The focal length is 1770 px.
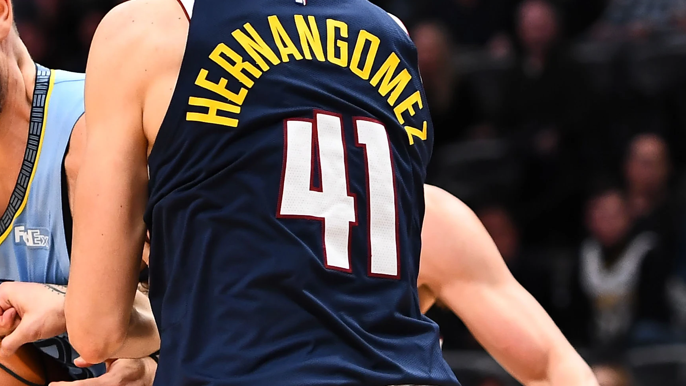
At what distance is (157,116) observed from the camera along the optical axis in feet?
10.9

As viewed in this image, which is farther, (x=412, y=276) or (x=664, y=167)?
(x=664, y=167)

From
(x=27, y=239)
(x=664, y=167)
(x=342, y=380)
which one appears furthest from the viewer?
(x=664, y=167)

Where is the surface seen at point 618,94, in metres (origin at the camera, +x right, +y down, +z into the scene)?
(1.82, -0.65, 12.04)

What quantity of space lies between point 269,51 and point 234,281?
0.45 m

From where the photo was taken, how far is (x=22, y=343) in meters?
3.74

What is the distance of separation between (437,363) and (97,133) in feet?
2.59

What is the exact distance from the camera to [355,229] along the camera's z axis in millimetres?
3308

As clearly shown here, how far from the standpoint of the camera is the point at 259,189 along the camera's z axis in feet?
10.7

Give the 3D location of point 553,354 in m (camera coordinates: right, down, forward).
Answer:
(0.47, 0.37, 4.07)

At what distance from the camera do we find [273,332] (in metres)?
3.23

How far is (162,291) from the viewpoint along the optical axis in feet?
11.1

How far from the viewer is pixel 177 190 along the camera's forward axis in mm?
3302

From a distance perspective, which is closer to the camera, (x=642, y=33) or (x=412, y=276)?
(x=412, y=276)

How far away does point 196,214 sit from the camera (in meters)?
3.29

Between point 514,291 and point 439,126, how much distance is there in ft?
27.0

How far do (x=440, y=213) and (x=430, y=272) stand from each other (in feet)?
0.45

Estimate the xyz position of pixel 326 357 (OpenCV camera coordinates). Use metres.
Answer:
(-0.03, 0.30, 3.23)

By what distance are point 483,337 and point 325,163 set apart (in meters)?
0.98

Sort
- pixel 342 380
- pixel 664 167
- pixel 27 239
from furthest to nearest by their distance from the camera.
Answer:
pixel 664 167 → pixel 27 239 → pixel 342 380

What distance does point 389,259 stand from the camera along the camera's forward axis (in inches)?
132

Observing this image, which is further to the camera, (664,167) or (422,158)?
(664,167)

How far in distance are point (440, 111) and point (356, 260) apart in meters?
9.13
